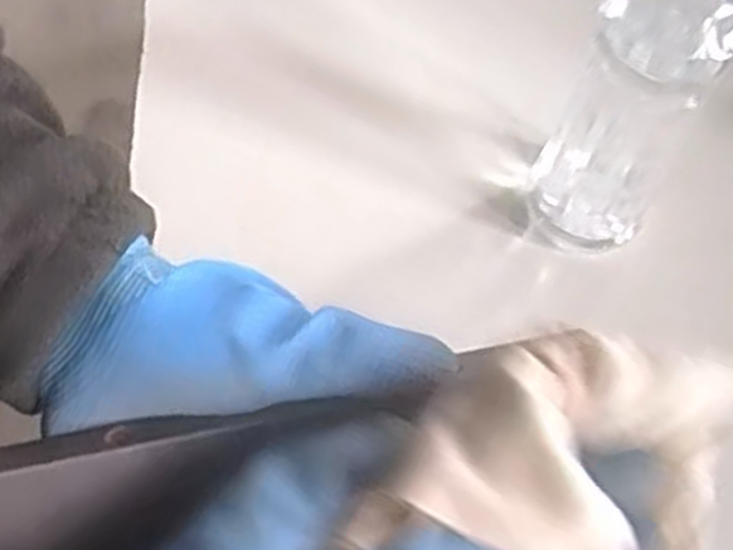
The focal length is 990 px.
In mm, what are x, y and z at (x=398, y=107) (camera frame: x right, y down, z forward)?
(20, -110, 652)

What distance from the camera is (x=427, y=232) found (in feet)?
2.002

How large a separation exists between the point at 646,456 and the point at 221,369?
0.141 meters

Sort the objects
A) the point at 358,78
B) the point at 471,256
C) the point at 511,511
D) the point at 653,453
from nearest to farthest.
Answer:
the point at 511,511 → the point at 653,453 → the point at 471,256 → the point at 358,78

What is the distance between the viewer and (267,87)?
65.0 centimetres

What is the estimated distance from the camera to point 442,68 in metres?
0.673

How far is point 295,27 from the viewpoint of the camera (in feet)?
2.237

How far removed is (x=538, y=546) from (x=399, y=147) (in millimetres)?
383

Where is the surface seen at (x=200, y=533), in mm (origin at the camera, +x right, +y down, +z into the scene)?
(-47, 73, 281)

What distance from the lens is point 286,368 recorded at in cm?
29.9

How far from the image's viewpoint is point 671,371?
318mm

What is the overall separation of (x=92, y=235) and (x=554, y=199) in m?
0.353

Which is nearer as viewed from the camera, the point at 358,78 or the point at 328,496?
the point at 328,496

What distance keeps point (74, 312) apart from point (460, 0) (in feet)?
1.538

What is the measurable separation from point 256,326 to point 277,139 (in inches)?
13.84

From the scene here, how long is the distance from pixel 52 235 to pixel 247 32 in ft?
1.352

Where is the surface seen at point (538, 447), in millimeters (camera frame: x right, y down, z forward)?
(46, 47, 279)

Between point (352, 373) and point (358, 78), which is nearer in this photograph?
point (352, 373)

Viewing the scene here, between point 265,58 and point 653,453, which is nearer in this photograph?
point 653,453

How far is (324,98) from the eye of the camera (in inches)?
25.49

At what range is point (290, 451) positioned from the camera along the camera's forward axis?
0.290 metres

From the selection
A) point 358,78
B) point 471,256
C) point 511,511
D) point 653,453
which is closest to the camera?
point 511,511

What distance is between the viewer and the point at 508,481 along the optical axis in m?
0.280
